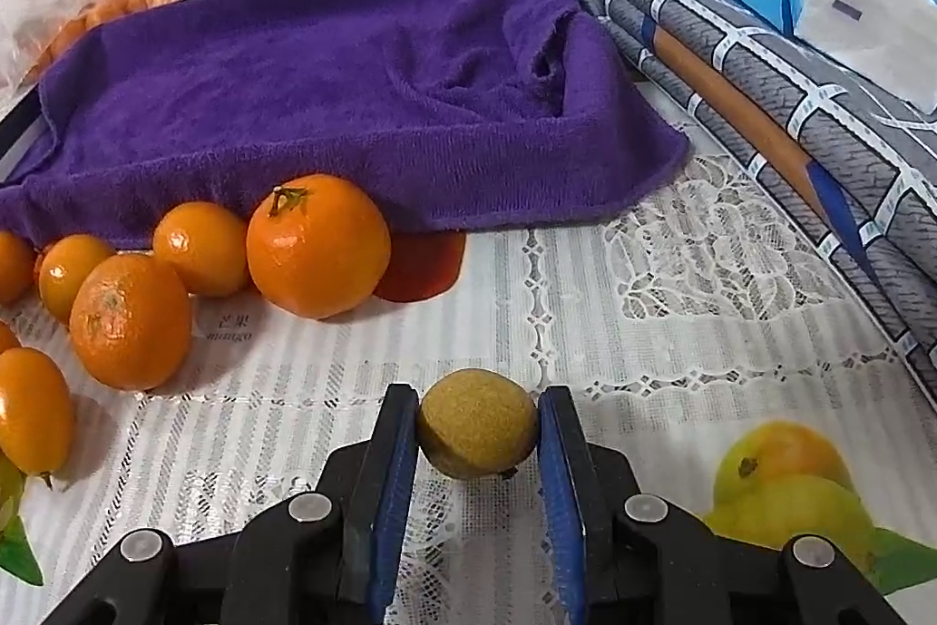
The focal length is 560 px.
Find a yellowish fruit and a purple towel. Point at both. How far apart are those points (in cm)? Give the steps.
Yellowish fruit: pixel (474, 422), depth ~ 10.7 cm
Purple towel: pixel (459, 86), depth ~ 23.8 cm
Difference in the image plane ~ 10.9 cm
Depth difference = 23.8 - 10.7 = 13.1 cm
Total distance = sqrt(difference in the image plane**2 + depth difference**2) = sqrt(10.9**2 + 13.1**2) = 17.0 cm
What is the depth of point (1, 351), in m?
0.138
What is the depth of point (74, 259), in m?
0.155
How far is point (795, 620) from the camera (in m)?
0.050
